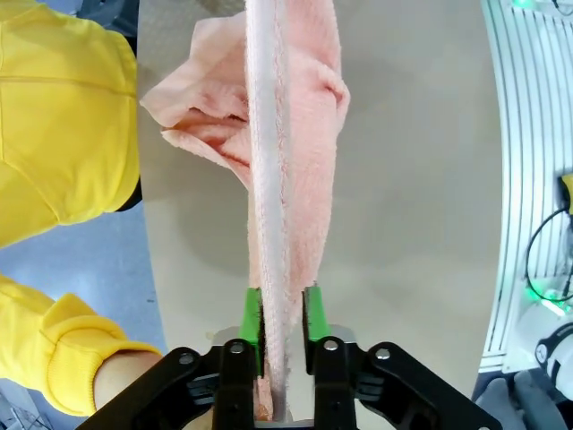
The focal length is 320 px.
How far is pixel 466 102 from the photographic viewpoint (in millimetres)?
410

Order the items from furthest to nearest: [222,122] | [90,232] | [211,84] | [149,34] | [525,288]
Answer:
[90,232] → [525,288] → [149,34] → [222,122] → [211,84]

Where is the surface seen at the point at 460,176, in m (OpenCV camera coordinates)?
(0.260, -0.066, 0.432)

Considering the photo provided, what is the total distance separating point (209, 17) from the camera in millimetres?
458

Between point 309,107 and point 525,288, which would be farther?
point 525,288

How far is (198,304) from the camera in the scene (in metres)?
0.55

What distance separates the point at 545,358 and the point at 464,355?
20.0cm

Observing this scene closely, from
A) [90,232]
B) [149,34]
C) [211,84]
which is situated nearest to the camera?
[211,84]

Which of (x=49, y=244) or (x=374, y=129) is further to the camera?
(x=49, y=244)

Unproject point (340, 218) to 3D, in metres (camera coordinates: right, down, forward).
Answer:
(0.082, -0.003, 0.478)

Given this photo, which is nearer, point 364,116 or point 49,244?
point 364,116

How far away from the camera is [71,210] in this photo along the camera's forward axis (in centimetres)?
44.3

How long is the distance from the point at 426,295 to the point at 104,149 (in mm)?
568

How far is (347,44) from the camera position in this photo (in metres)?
0.43

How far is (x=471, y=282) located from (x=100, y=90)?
2.182 feet

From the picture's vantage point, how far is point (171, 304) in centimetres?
56.5

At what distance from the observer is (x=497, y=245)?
0.44 meters

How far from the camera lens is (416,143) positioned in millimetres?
438

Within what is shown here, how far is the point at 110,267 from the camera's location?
5.364ft

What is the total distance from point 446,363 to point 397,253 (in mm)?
232

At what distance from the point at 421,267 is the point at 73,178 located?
1.804 ft

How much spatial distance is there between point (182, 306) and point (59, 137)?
35.9 centimetres

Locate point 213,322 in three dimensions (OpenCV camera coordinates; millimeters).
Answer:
(-129, 184, 553)
